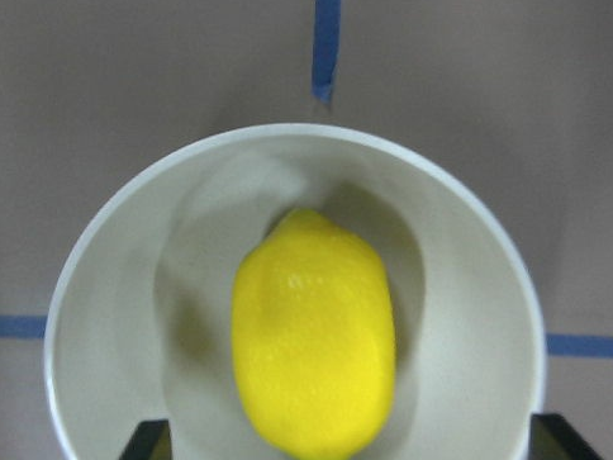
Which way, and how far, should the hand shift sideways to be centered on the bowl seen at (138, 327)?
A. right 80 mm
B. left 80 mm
B
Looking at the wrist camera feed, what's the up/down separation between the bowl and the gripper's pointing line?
up 2 mm
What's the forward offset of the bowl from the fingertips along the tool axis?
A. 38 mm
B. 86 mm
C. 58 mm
B
